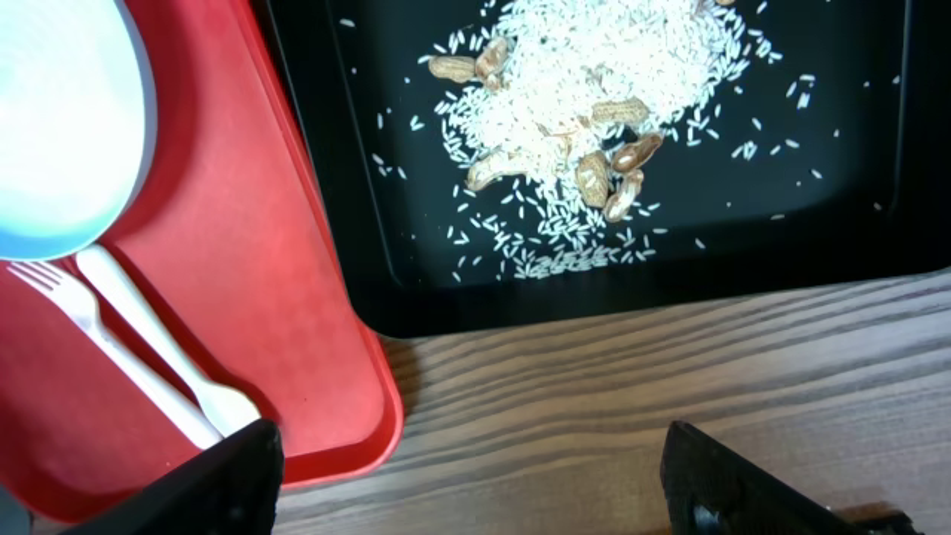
In the left-right direction, the black tray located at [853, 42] is displaced from the claw by 16.3 centimetres to the right.
Ignoring sideways offset, the black tray is ahead of the fingertips along the tool axis by 15.6 centimetres.
In the wrist camera image, pointing straight at the black tray requires the gripper to move up.
